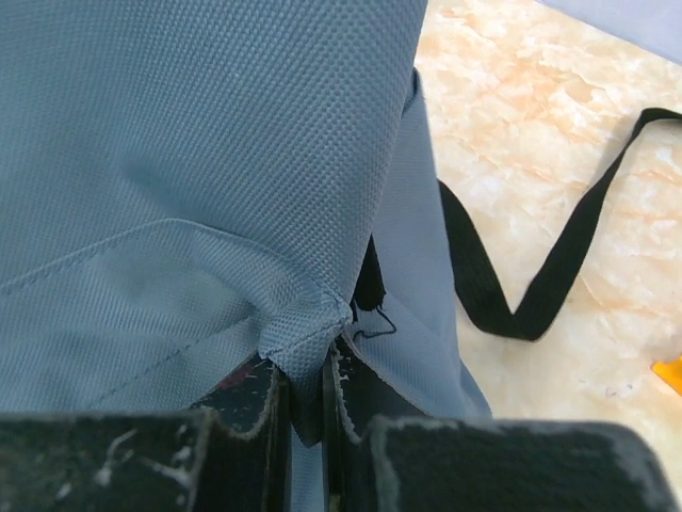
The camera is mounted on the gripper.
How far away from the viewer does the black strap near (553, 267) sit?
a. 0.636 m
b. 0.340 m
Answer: b
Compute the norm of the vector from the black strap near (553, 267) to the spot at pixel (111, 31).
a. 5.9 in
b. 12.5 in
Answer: b
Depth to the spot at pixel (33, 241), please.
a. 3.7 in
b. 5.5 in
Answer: b
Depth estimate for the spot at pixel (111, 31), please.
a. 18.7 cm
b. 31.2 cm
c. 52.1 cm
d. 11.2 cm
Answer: d
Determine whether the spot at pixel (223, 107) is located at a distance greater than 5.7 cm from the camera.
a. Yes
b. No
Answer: a
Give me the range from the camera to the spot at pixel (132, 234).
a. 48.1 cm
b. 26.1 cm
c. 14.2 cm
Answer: c
